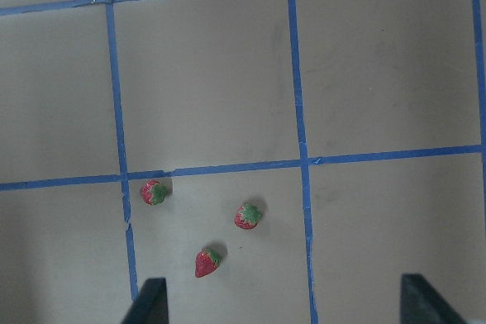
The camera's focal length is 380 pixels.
(1) Should you shift left or right to be lined up with the sharp strawberry seen at [153, 192]?
Solution: left
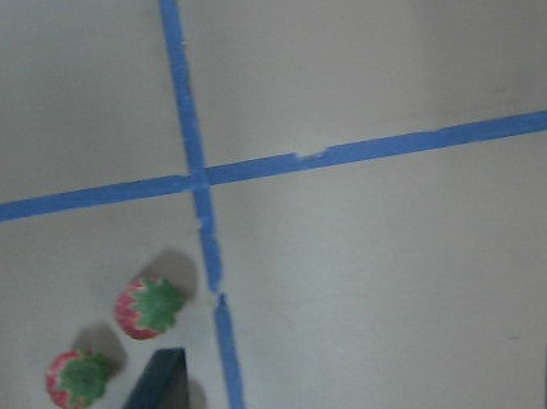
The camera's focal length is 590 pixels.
(2) Should you shift left or right to be lined up with the strawberry seen at [148, 304]?
Solution: left
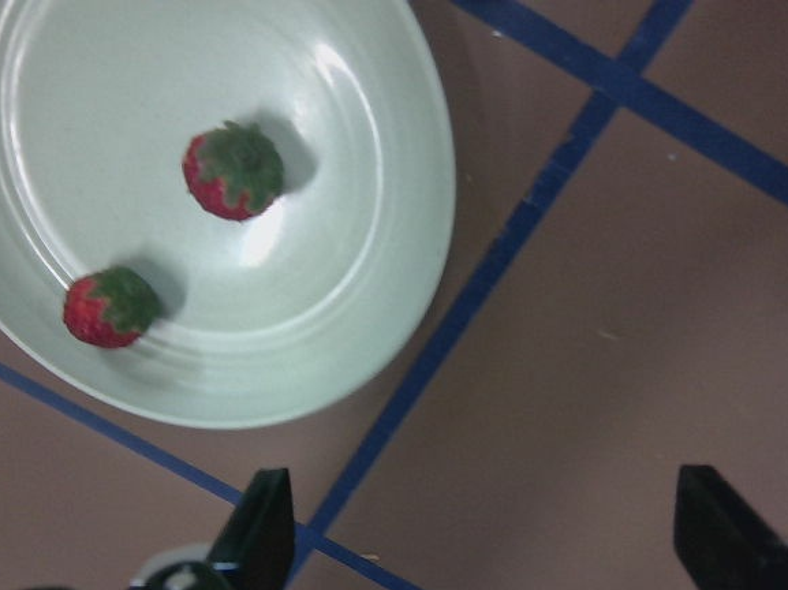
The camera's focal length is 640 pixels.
(3) Should you shift left or right to be lined up with the strawberry seen at [231, 164]?
Solution: left
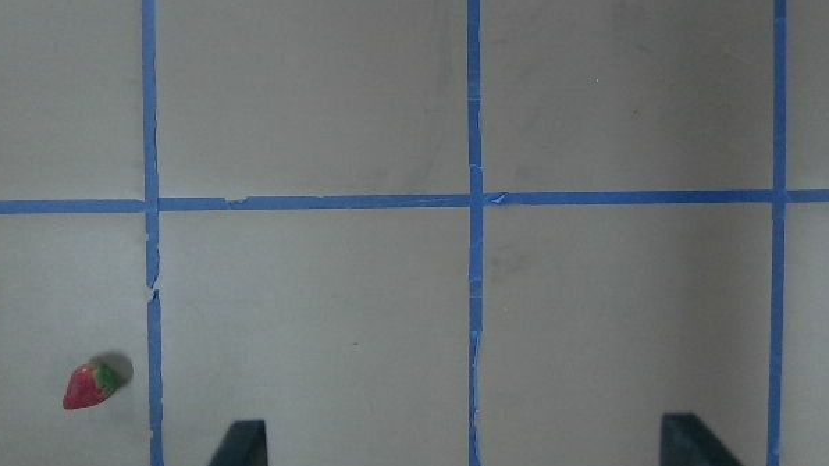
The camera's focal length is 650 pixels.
(4) Should you shift left or right to be lined up with the strawberry?
Solution: left
